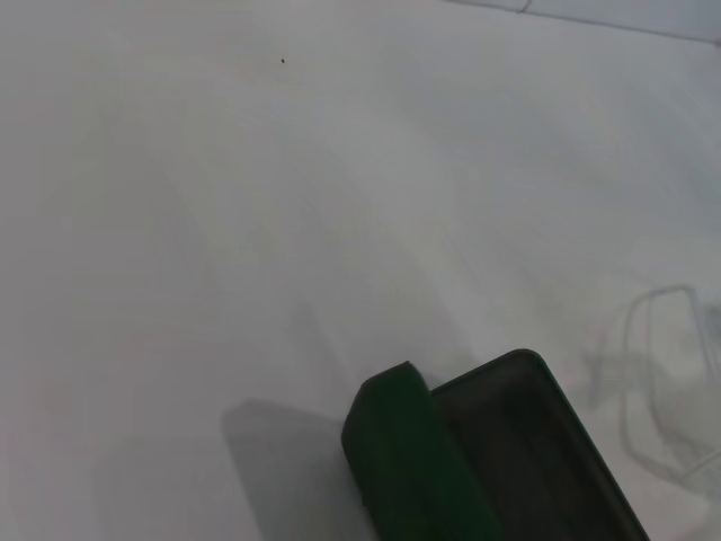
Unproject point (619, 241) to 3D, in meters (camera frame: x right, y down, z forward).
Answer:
(0.157, -0.019, 0.408)

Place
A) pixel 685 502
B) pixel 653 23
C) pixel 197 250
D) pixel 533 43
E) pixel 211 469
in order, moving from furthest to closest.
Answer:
1. pixel 653 23
2. pixel 533 43
3. pixel 685 502
4. pixel 197 250
5. pixel 211 469

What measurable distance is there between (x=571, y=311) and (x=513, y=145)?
0.116m

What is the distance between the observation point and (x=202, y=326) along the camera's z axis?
237 millimetres

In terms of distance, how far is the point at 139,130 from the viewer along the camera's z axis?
0.273m

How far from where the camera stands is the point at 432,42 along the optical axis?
0.432 metres

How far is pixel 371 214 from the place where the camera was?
313mm

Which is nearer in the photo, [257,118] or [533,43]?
[257,118]

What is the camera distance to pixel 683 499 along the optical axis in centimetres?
30.8

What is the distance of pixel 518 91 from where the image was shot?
1.485ft

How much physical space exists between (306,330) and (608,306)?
0.187 m

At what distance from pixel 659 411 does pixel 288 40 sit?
0.862 feet

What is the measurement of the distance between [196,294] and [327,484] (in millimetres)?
79

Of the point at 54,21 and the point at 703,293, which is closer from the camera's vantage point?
the point at 54,21

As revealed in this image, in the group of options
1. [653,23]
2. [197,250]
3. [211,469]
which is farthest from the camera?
[653,23]

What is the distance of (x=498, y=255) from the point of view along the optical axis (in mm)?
343

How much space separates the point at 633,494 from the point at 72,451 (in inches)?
8.91

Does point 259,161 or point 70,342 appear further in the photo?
point 259,161

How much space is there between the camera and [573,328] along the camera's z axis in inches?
13.36

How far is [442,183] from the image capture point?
1.161 feet

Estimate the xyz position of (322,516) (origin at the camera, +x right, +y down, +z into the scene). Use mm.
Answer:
(-10, 77, 219)

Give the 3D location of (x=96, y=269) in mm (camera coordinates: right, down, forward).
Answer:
(-85, -1, 229)

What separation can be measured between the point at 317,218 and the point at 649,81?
41.2 centimetres
